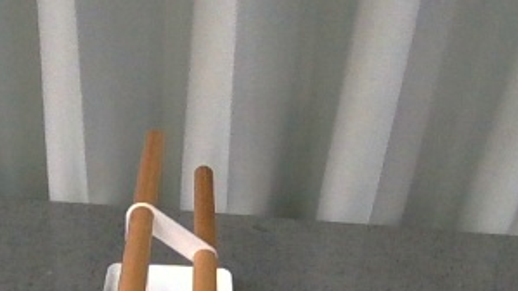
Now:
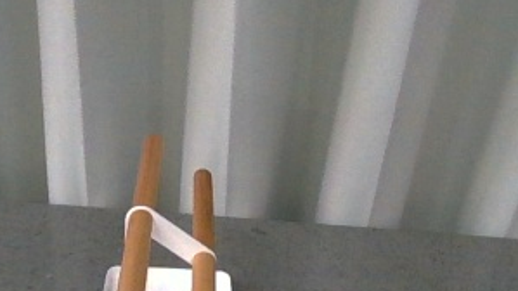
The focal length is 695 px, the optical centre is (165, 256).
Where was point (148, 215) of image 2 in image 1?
[149, 212]
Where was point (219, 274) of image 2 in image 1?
[220, 271]
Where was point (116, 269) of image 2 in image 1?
[117, 266]
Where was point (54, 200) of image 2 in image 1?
[55, 196]
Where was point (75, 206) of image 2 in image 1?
[76, 203]
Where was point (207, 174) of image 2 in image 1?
[208, 171]
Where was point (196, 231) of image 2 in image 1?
[197, 228]
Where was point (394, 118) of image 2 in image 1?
[395, 115]
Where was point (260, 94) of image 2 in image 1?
[261, 90]
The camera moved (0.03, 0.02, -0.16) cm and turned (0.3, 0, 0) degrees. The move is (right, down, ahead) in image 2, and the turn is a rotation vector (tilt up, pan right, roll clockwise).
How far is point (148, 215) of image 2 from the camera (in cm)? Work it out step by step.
In image 1: (149, 212)
Lens distortion: small
Corrected for the turn = (149, 212) rotated by (-0.3, 0, 0) degrees = (149, 216)
Disparity in x = 149 - 148 = 1 px, too small to triangulate
Estimated depth ~ 41.3 cm
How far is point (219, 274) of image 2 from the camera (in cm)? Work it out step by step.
In image 1: (220, 271)
Lens distortion: small
Corrected for the turn = (220, 271) rotated by (-0.3, 0, 0) degrees = (220, 275)
Disparity in x = 220 - 219 = 1 px, too small to triangulate
Estimated depth ~ 61.8 cm
